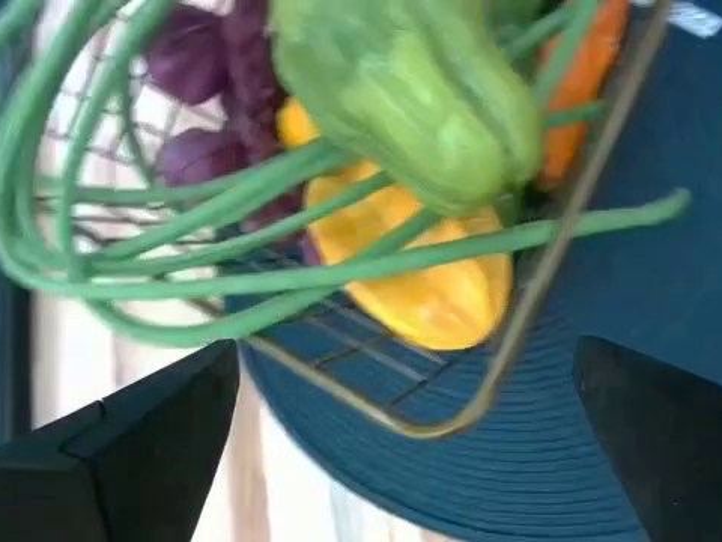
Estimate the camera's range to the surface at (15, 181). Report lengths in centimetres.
18.3 centimetres
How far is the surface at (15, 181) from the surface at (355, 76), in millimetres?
140 millimetres
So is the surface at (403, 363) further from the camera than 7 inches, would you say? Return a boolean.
True
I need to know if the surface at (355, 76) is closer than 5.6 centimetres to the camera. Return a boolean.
False
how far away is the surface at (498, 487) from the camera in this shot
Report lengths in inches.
9.8 inches
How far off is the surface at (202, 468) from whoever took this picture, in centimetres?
8.7 centimetres
